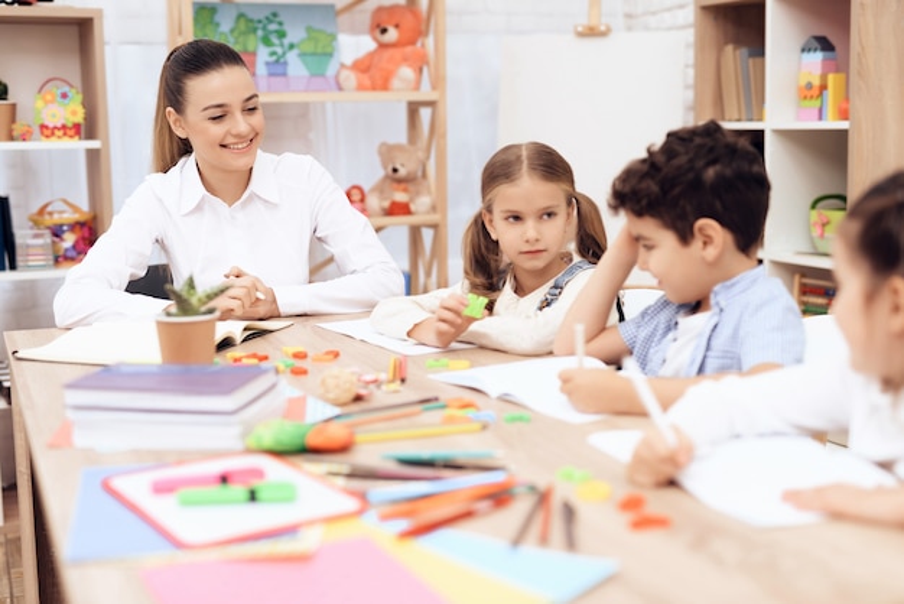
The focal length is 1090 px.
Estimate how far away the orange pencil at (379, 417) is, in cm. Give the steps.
Edges: (346, 424), (421, 410)
Real size parallel to the image plane ≈ 8.8 cm
Size in the image = √((421 - 346)² + (424 - 410)²) = 76 px
Distance = focal length × real size / size in the image = 1090 × 8.8 / 76 = 126.2 cm
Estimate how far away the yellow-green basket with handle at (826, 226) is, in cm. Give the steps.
Edges: (840, 193), (817, 252)
Real size parallel to the image plane ≈ 19.1 cm
Size in the image = √((840 - 817)² + (252 - 193)²) = 63 px
Distance = focal length × real size / size in the image = 1090 × 19.1 / 63 = 330.5 cm
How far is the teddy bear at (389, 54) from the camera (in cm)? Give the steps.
Edges: (336, 74), (421, 74)
Real size parallel to the image plane ≈ 27.9 cm
Size in the image = 421 - 336 = 85 px
Distance = focal length × real size / size in the image = 1090 × 27.9 / 85 = 357.8 cm
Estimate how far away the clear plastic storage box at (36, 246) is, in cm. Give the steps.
Edges: (34, 227), (34, 269)
Real size parallel to the image plane ≈ 12.7 cm
Size in the image = 269 - 227 = 42 px
Distance = focal length × real size / size in the image = 1090 × 12.7 / 42 = 329.6 cm
